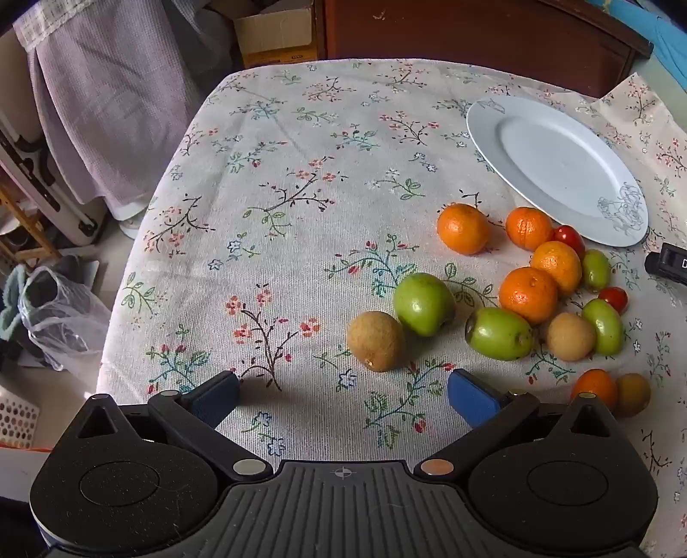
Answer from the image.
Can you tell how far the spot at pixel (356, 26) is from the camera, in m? 0.281 meters
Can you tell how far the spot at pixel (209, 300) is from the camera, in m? 0.173 meters
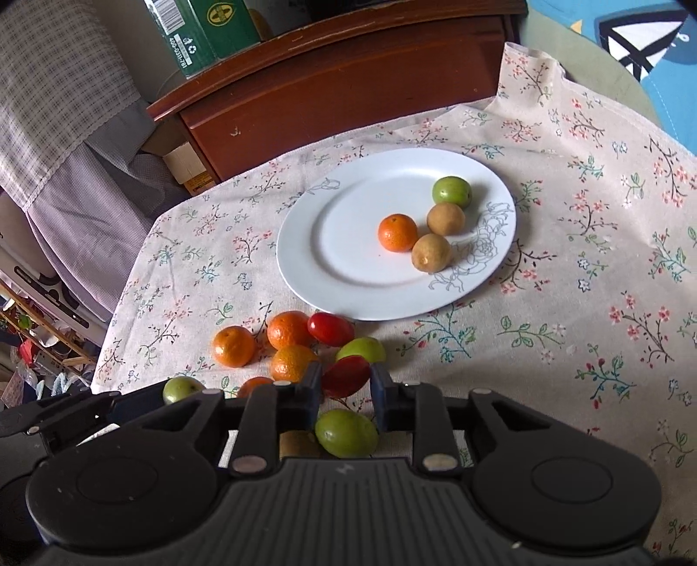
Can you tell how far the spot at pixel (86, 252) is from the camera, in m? 0.521 meters
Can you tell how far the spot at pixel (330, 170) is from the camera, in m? 0.357 meters
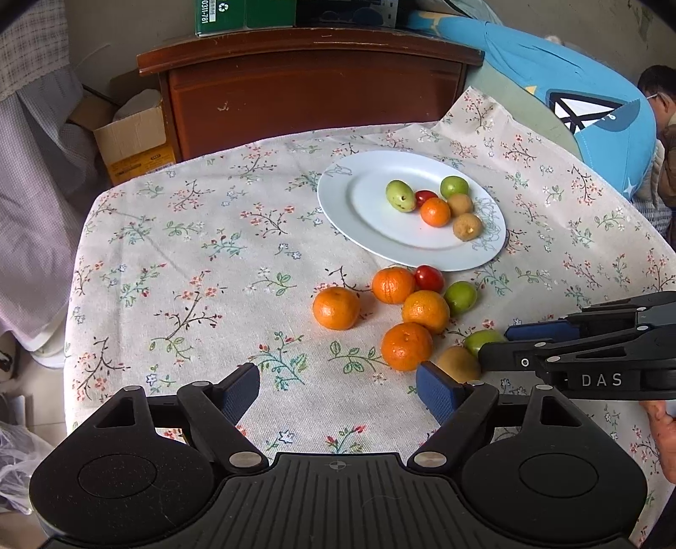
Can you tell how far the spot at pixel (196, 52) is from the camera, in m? 0.246 meters
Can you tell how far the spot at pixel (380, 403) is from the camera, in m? 0.194 meters
